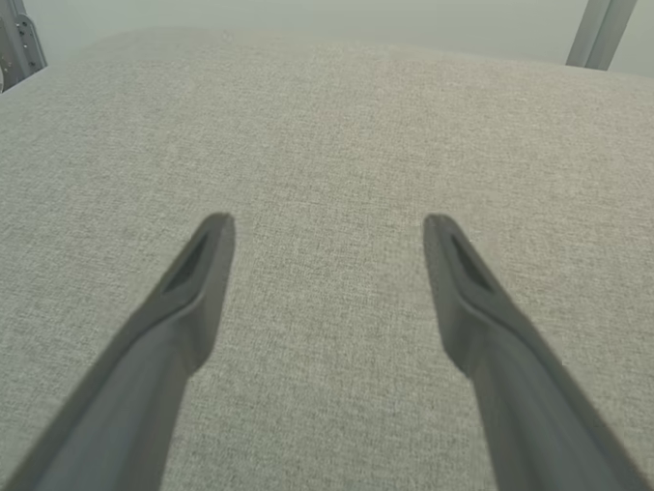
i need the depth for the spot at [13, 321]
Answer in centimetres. 19.3 centimetres
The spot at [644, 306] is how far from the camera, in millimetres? 210 millimetres
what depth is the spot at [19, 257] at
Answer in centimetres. 21.4 centimetres
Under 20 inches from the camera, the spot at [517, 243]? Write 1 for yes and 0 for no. 1
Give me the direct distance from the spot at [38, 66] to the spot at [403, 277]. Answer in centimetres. 86.2 centimetres
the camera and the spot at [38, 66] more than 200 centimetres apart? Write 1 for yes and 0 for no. 0
